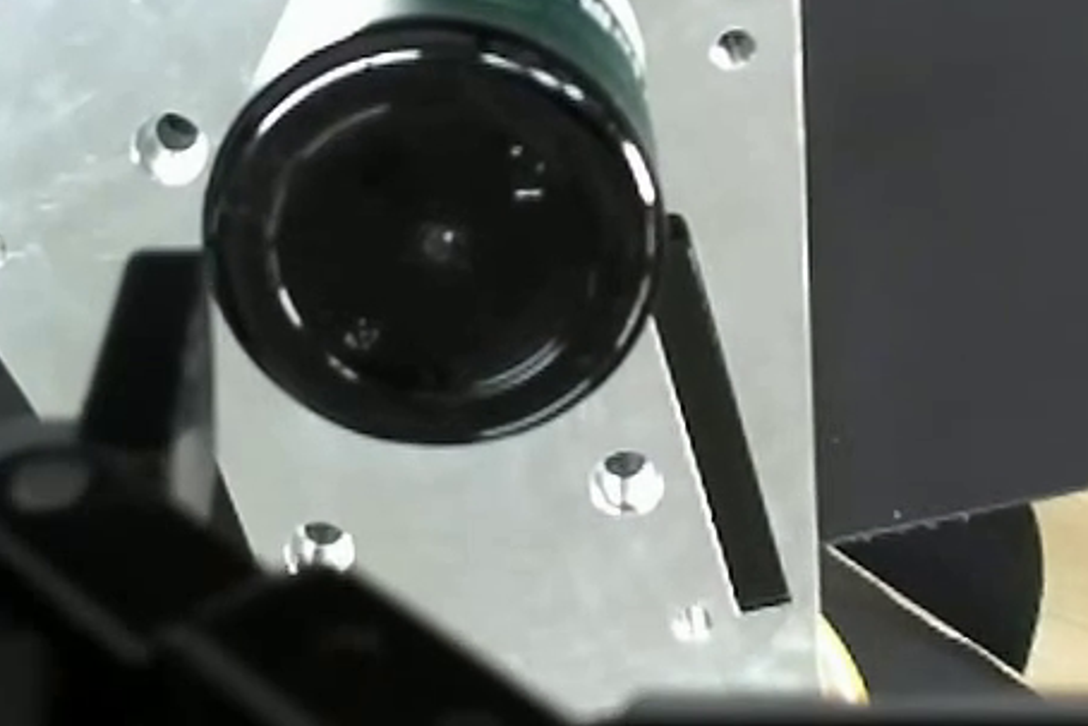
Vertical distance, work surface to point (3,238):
0.021 metres.
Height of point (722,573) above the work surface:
0.020 metres.
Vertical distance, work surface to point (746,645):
0.019 metres.
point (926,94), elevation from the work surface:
0.000 metres.
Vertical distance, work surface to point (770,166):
0.020 metres.
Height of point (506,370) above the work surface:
0.138 metres.
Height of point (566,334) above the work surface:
0.137 metres.
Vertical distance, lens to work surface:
0.350 metres.
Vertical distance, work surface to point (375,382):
0.139 metres.
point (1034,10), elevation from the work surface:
0.000 metres.
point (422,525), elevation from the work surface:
0.019 metres.
